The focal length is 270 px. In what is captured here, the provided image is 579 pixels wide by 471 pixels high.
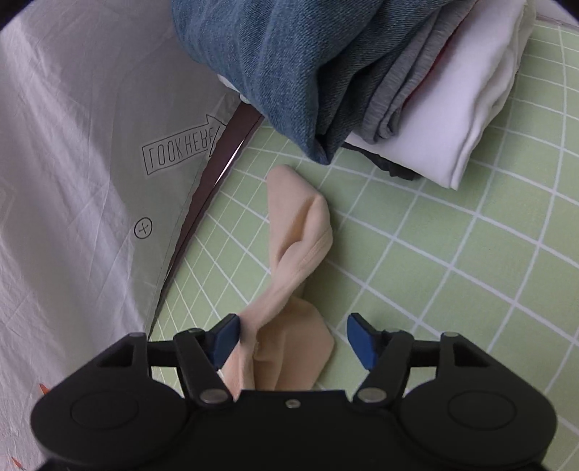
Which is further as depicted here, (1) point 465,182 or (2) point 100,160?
(2) point 100,160

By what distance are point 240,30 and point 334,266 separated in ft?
0.573

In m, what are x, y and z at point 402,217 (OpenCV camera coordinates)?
(0.075, -0.023, 0.178)

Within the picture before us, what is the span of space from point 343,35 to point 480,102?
0.272 feet

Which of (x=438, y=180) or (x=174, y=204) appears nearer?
(x=438, y=180)

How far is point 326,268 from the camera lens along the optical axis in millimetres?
208

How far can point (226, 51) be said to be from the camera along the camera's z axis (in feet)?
0.432

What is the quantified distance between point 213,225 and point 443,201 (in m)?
0.288

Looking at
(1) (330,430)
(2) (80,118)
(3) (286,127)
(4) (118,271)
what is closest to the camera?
(1) (330,430)

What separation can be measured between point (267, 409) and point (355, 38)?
0.147m

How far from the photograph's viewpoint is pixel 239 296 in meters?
0.266

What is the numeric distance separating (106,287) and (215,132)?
11.05 inches

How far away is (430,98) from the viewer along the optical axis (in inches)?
4.63

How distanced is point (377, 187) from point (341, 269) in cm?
7.0

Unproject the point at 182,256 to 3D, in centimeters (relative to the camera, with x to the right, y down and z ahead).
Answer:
(-17.5, 0.8, 39.2)

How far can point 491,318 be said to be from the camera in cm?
11.8

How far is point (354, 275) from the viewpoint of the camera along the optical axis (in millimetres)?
190

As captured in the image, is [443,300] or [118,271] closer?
[443,300]

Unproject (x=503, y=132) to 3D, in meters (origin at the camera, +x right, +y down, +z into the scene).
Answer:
(0.151, -0.086, 0.138)

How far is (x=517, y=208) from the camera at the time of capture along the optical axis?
0.123 meters

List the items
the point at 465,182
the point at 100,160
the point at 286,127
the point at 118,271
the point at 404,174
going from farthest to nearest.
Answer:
the point at 118,271 → the point at 100,160 → the point at 404,174 → the point at 465,182 → the point at 286,127

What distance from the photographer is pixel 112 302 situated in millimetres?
347

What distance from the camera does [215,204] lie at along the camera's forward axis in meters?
0.375
